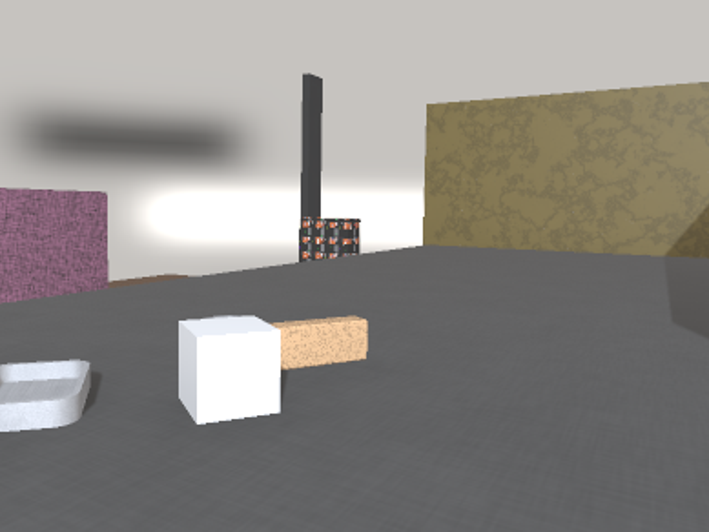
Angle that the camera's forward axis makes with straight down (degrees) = 84
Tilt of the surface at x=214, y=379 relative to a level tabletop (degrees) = 90
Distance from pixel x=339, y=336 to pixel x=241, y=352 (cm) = 11.6
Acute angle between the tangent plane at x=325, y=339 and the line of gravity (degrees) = 0
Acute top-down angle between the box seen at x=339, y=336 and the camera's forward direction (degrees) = 58
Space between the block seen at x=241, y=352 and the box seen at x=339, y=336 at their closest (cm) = 3.0
